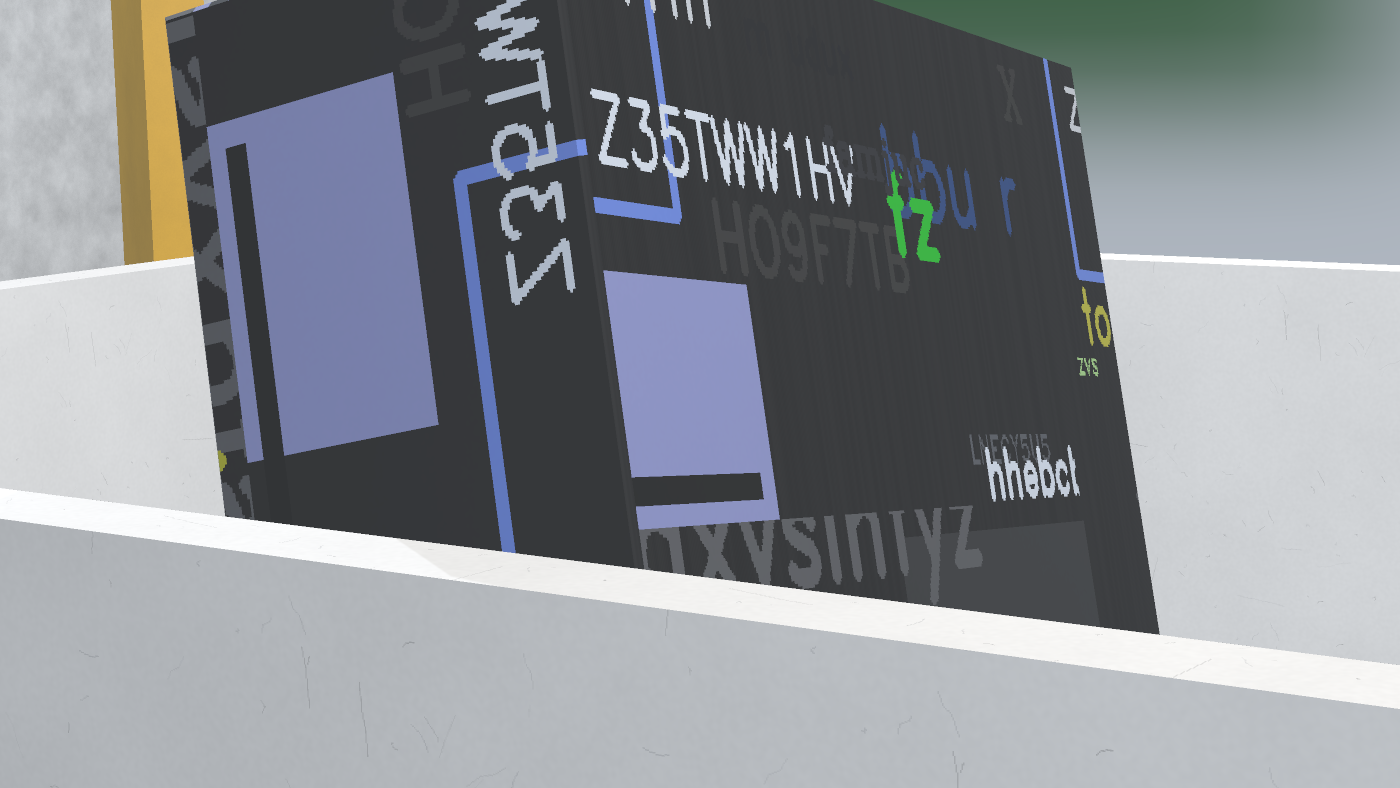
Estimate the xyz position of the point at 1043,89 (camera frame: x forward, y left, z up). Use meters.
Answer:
(0.413, -0.059, 0.052)

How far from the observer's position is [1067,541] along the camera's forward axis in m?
0.388

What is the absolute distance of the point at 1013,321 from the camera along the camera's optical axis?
0.384 m

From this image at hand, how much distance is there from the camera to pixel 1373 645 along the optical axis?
468mm

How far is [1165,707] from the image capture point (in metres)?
0.180

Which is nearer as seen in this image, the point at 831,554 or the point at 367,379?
the point at 367,379

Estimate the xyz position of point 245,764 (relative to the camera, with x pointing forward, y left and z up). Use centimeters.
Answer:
(23.2, 4.4, -3.6)

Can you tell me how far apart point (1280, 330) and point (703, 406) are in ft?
0.682

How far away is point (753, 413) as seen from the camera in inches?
12.03

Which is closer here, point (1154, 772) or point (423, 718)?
point (1154, 772)

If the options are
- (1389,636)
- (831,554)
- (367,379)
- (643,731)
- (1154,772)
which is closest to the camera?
(1154,772)

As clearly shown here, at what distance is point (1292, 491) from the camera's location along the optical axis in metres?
0.472

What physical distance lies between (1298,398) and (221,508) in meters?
0.226

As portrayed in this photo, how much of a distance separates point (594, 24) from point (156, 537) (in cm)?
8.9

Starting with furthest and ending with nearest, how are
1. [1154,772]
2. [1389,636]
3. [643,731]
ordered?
[1389,636], [643,731], [1154,772]

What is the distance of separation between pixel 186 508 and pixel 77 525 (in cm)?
27.1

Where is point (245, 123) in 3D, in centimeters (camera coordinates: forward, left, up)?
(30.7, 5.8, 3.5)

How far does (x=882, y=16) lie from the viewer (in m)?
0.360

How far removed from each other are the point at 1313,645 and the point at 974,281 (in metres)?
0.144

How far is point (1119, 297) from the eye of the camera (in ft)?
1.593

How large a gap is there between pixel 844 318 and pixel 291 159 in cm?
8.0

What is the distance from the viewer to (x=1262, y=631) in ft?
1.573
